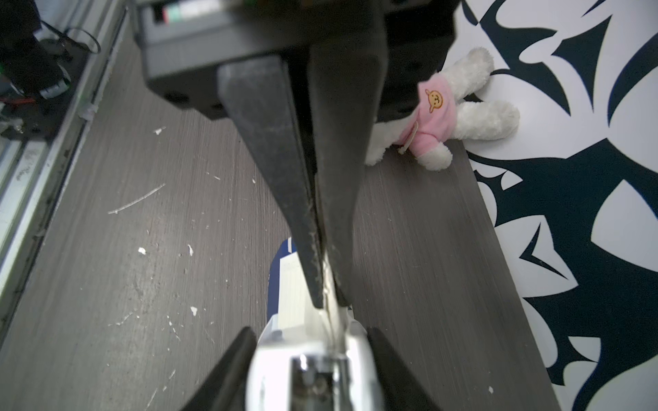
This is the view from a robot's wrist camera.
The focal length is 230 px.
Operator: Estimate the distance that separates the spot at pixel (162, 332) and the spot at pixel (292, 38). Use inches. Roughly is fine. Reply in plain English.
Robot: As the crow flies, the spot at pixel (162, 332) to the spot at pixel (292, 38) is 13 inches.
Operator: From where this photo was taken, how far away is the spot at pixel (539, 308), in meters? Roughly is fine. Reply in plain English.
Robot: From the lens, the spot at pixel (539, 308) is about 0.37 meters away.
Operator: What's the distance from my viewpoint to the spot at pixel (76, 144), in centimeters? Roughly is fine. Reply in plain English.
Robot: Measured from the camera, the spot at pixel (76, 144) is 35 centimeters away.
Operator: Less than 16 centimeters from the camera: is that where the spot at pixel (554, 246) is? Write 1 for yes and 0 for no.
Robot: 0
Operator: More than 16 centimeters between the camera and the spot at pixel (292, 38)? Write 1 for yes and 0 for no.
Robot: 0
